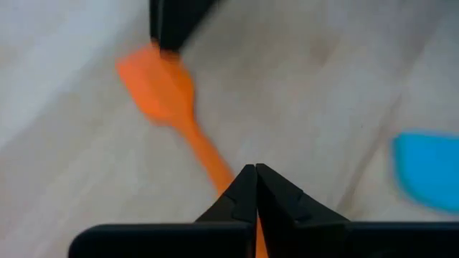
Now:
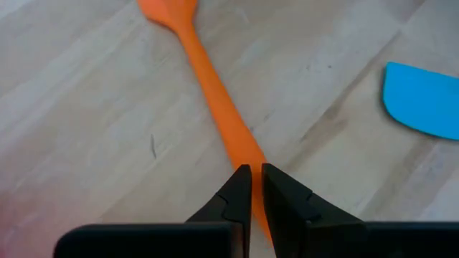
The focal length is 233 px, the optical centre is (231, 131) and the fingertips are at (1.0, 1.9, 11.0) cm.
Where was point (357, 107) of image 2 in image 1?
[374, 188]
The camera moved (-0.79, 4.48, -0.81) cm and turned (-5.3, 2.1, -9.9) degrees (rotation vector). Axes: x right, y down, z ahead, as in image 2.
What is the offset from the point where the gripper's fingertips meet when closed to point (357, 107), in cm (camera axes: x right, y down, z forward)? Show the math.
In image 1: (374, 188)
Lens distortion: small
With the camera's turn undone = (374, 188) rotated by (5.3, -2.1, 9.9) degrees = (350, 187)
Disparity in y = 187 - 107 = 80 px
Pixels from centre = 187 - 131 = 56 px
Depth = (focal length * move down - pixels from centre * move ahead) / disparity = (233 * 4.48 - 56 * (-0.81)) / 80 = (1043.84 - (-45.36)) / 80 = 1089.2 / 80 = 13.6 cm
Right of the camera = (x - centre x) * depth / focal length = (357 - 231) * 13.6 / 233 = 7.4 cm
Down from the camera = (y - centre y) * depth / focal length = (107 - 131) * 13.6 / 233 = -1.4 cm
Offset = (right, down, depth) - fingertips = (7.4, -1.4, 13.6) - (1.0, 1.9, 11.0) = (6.4, -3.3, 2.6) cm
Is that point where the fingertips would close? no
